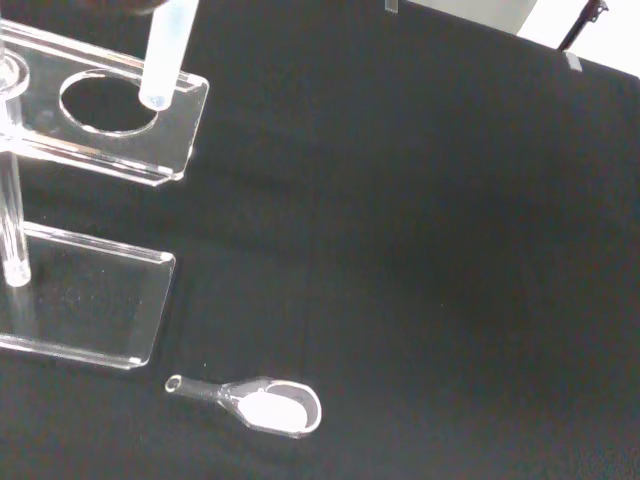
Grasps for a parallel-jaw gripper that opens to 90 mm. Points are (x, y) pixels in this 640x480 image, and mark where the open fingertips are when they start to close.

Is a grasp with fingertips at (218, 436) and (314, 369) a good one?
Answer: No

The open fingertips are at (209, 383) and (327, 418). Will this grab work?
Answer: Yes

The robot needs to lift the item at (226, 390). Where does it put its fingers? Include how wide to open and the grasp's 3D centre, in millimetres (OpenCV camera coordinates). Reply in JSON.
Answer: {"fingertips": [[208, 387], [326, 419]], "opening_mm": 86, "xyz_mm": [-38, 114, 429]}

